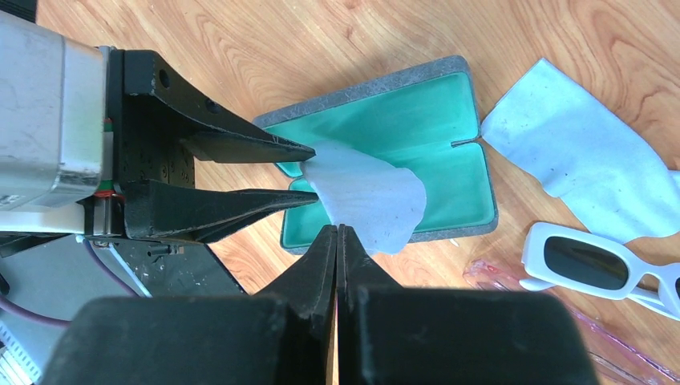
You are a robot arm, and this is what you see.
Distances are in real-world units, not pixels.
Please give distance of point (643, 19) from point (152, 175).
roughly 289mm

Who is nearer to the camera, point (512, 107) or point (152, 175)?
point (152, 175)

Any idea how far point (258, 156) is from point (512, 107)?
roughly 176mm

Report the depth value at point (560, 221).
roughly 249mm

What's the 3D distance point (560, 221) to point (655, 364)?
roughly 125mm

Quick one: point (655, 364) nearer the lens than point (258, 156)? Reply YES or NO.
NO

